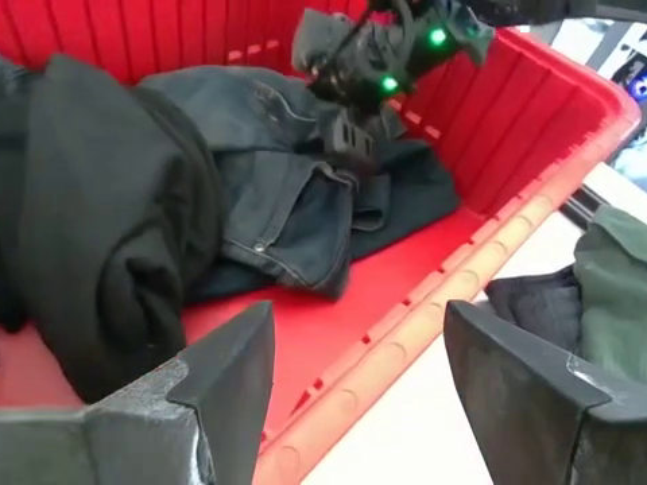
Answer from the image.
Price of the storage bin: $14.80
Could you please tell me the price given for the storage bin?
$14.80
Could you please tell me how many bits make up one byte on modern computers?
Eight bits
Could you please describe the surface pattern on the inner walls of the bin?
The inner walls have a pattern of parallel raised ribs.
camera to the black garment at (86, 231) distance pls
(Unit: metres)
0.271 m
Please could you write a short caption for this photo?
Robot grippers at work around a bin of dark laundry.
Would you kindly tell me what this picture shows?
A robot's wrist camera looks over a red plastic bin holding dark clothes, with another robotic arm reaching in and more garments on a white surface to the right.
